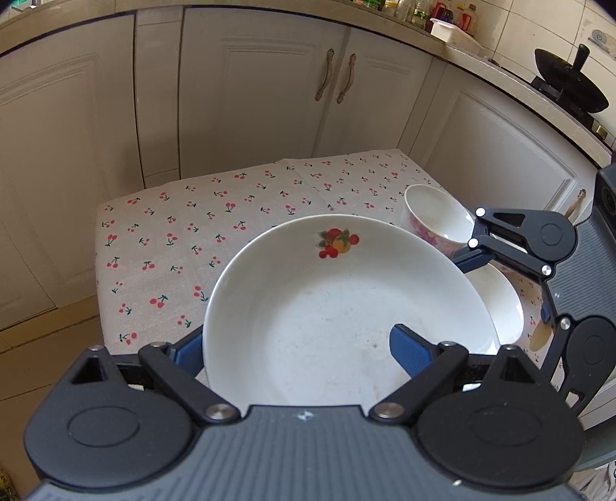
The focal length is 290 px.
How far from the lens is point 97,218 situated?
287mm

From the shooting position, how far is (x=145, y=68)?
369mm

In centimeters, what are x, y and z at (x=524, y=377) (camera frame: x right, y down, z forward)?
(7.2, 3.9, 6.7)

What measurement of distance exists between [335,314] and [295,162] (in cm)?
31.9

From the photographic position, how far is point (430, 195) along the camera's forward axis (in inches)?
14.87

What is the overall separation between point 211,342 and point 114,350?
0.154m

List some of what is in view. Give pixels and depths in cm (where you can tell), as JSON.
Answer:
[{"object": "white plate", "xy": [346, 308], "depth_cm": 18.1}, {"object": "white bowl", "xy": [500, 305], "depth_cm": 28.5}, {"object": "black pan", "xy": [569, 85]}, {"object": "cherry-print tablecloth", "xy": [200, 231], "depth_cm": 30.7}, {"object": "floral bowl", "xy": [434, 216], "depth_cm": 38.8}]

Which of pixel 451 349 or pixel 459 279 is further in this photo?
pixel 459 279

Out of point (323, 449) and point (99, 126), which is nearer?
point (323, 449)

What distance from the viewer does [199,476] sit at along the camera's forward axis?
0.037 meters

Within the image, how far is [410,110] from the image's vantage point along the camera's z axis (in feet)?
2.773

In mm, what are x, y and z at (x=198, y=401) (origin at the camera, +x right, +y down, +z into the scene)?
(-27, 36, 63)

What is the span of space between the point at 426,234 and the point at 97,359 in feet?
1.091

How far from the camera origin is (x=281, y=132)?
66.7 cm

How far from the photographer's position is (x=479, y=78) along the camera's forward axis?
0.600 metres

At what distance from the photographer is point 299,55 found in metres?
0.520

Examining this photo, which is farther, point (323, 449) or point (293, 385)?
point (293, 385)

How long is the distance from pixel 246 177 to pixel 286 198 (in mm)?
66
